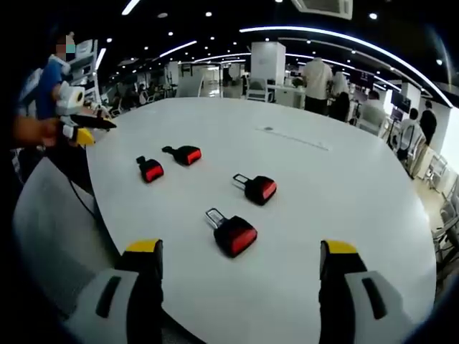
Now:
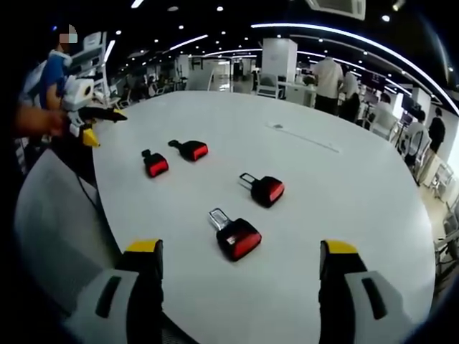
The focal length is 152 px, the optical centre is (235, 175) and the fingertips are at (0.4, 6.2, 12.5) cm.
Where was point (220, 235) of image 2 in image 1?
[217, 233]
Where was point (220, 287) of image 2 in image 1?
[220, 283]
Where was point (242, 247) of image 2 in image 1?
[239, 243]
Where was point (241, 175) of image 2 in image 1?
[234, 176]
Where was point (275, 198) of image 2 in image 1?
[268, 195]
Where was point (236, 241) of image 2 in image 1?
[232, 238]
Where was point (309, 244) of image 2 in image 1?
[304, 239]
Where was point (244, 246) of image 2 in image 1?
[241, 242]
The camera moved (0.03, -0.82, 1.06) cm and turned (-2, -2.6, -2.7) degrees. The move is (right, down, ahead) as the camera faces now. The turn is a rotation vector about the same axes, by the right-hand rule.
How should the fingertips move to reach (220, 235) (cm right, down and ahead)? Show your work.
In image 1: (217, 233)
Lens distortion: small
Corrected for the turn = (217, 233) rotated by (2, 2.6, 2.7) degrees = (222, 226)
Disparity in y = 226 - 235 = -9 px, too small to triangulate
Estimated depth ≈ 19.2 cm
Right of the camera ≈ -2.0 cm
Down from the camera ≈ 8.1 cm
From the fingertips = (right, down, depth) - fingertips = (-2.0, 8.1, 19.2) - (0.4, 6.2, 12.5) = (-2.4, 1.9, 6.7) cm
Would closing now pinch that exact spot? no
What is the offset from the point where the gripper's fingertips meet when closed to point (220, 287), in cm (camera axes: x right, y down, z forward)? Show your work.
In image 1: (220, 283)
Lens distortion: too large to triangulate
Estimated depth ≈ 15.5 cm
Right of the camera ≈ -1.9 cm
Down from the camera ≈ 14.4 cm
From the fingertips = (right, down, depth) - fingertips = (-1.9, 14.4, 15.5) - (0.4, 6.2, 12.5) = (-2.3, 8.2, 3.0) cm
Would closing now pinch that exact spot? no
